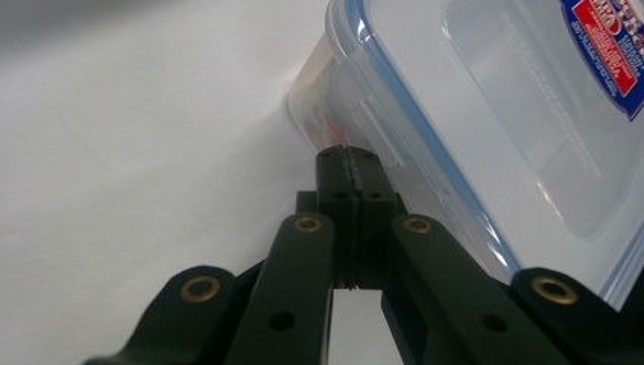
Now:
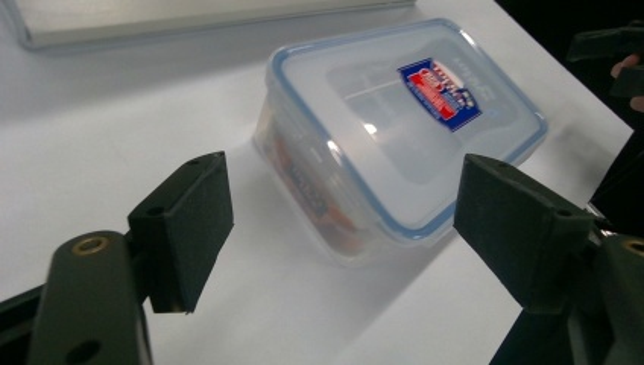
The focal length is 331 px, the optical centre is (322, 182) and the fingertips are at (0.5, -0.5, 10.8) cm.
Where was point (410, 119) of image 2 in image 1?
[570, 96]
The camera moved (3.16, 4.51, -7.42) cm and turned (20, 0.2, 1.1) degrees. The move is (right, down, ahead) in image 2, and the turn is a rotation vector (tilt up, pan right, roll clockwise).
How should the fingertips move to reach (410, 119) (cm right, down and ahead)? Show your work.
Match in image 1: (570, 96)
Lens distortion: small
Without the rotation = (570, 96) rotated by (-20, -0.2, -1.1) degrees = (560, 209)
Disparity in x = 560 - 410 = 150 px
Pixels from centre = 560 - 322 = 238 px
Depth = (focal length × move right - pixels from centre × move ahead) / disparity = (331 × 3.16 - 238 × (-7.42)) / 150 = (1045.96 - (-1765.96)) / 150 = 2811.92 / 150 = 18.7 cm
Right of the camera = (x - centre x) × depth / focal length = (410 - 322) × 18.7 / 331 = 5.0 cm
Down from the camera = (y - centre y) × depth / focal length = (119 - 182) × 18.7 / 331 = -3.6 cm
Offset = (right, down, depth) - fingertips = (5.0, -3.6, 18.7) - (0.5, -0.5, 10.8) = (4.5, -3.1, 7.9) cm
If I closed now, would that point be between the fingertips? no
